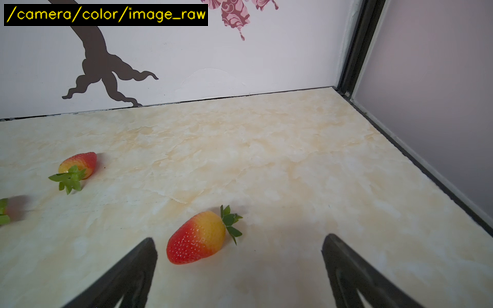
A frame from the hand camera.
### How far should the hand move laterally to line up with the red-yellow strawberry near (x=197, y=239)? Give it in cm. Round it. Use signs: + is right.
-4

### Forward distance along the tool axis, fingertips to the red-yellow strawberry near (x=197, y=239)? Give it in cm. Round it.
5

